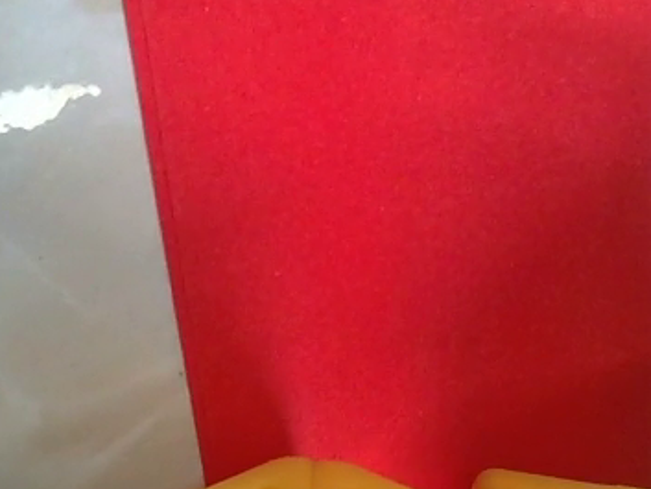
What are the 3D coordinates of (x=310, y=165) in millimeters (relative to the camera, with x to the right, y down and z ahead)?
(-2, -10, 89)

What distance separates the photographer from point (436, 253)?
10.5 cm

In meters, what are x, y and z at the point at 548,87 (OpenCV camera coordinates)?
(0.034, -0.024, 0.112)

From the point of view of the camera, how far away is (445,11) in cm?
9.8

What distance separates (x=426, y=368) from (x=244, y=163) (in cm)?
4.4

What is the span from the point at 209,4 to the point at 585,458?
101 millimetres

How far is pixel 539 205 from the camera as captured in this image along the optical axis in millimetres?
116

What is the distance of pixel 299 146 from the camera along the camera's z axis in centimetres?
8.7

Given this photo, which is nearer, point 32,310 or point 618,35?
point 32,310

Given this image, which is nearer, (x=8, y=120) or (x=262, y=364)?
(x=8, y=120)

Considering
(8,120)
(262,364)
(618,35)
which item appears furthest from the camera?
(618,35)

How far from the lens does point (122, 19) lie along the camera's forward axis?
0.070m

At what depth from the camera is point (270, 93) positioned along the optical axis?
8.3cm

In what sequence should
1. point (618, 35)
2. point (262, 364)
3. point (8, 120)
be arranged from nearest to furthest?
point (8, 120), point (262, 364), point (618, 35)

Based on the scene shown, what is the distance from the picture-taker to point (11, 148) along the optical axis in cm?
6.4

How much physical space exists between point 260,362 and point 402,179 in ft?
0.103

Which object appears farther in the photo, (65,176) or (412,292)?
(412,292)

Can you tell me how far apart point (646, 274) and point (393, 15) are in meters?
0.069

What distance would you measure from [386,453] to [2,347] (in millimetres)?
58

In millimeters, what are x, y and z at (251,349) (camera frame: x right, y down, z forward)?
(-9, 13, 87)

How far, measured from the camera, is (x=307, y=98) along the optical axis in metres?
0.087

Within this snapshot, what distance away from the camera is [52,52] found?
0.065 meters
